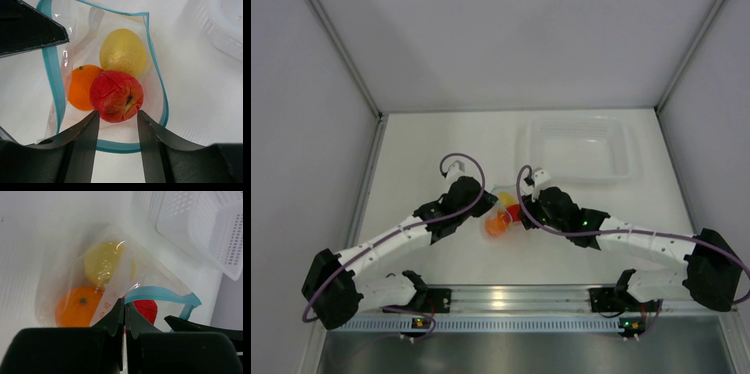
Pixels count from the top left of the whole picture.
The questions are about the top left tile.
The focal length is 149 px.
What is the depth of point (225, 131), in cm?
23.3
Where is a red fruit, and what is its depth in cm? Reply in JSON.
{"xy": [116, 93], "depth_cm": 16.6}
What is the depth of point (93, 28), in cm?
31.0
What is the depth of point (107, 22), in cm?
30.6
